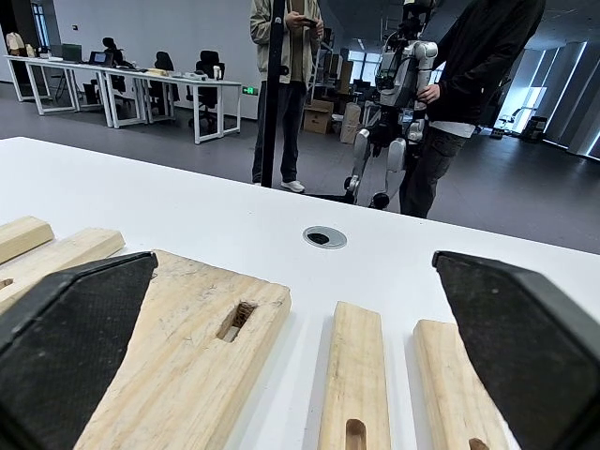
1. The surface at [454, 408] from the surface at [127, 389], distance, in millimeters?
183
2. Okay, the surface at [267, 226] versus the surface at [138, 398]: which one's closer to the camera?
surface at [138, 398]
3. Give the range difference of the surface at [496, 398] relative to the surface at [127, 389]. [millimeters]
-86
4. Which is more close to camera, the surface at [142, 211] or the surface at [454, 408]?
surface at [454, 408]
